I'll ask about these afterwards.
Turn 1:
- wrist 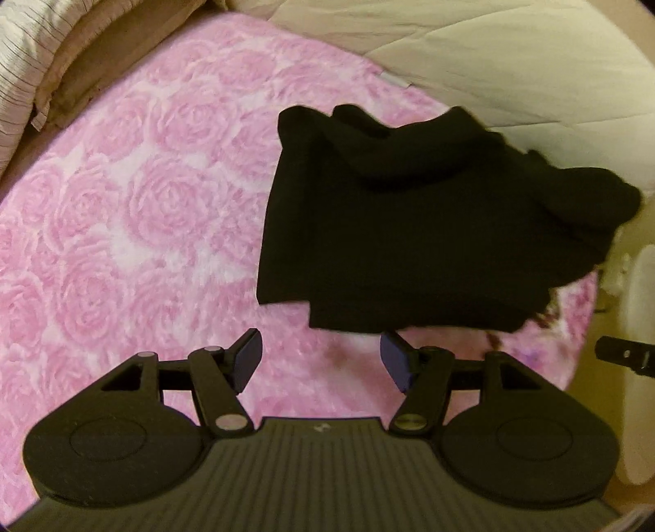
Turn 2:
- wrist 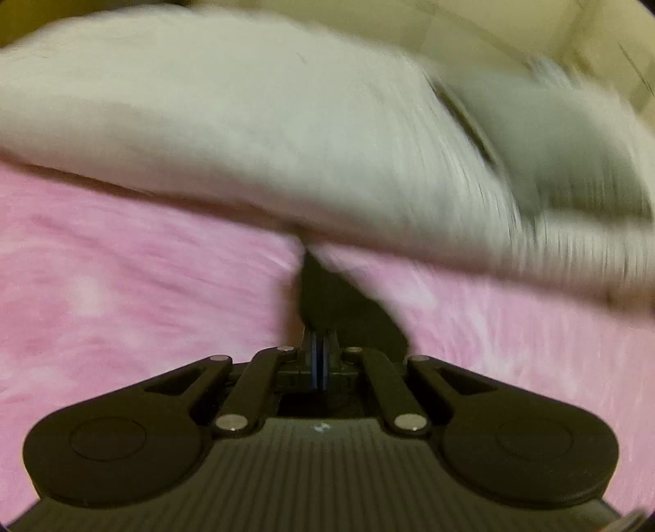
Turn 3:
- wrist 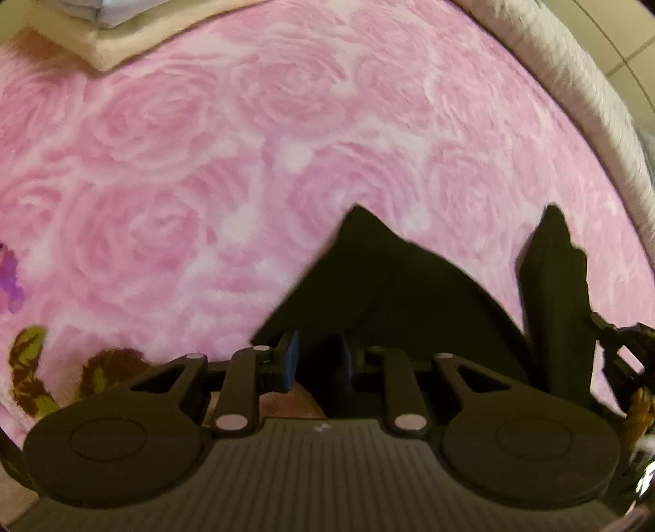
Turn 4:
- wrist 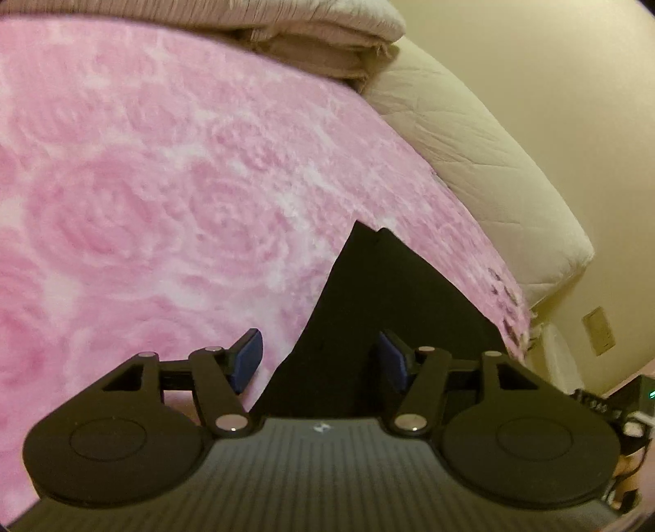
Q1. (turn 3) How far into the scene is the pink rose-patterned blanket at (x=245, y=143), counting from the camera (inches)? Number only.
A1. 7.8

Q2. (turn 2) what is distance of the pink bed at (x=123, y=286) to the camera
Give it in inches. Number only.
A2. 9.4

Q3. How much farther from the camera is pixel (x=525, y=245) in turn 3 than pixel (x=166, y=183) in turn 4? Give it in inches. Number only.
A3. 2.9

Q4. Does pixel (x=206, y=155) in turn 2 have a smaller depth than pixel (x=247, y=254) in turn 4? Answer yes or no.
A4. no

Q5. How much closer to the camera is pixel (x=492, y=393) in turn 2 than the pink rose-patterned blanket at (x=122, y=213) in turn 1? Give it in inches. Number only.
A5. 9.3

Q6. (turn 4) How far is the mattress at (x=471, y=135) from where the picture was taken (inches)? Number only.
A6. 28.1

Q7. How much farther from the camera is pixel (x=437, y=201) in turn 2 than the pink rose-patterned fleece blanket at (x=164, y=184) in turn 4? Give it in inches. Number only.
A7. 4.2

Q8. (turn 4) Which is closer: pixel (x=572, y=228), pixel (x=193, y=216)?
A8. pixel (x=193, y=216)

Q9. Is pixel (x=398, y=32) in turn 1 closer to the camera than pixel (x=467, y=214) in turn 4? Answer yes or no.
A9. yes

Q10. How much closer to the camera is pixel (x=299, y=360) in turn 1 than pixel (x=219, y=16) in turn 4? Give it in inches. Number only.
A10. 4.7

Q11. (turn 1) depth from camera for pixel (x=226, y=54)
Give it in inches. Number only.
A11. 14.7

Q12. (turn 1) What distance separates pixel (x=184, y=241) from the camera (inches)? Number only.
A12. 11.9

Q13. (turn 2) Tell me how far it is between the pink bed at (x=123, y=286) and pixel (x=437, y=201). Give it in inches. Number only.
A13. 12.9

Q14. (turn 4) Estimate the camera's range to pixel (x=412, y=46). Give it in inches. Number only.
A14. 31.0

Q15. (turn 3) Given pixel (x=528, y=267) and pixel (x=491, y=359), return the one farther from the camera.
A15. pixel (x=528, y=267)

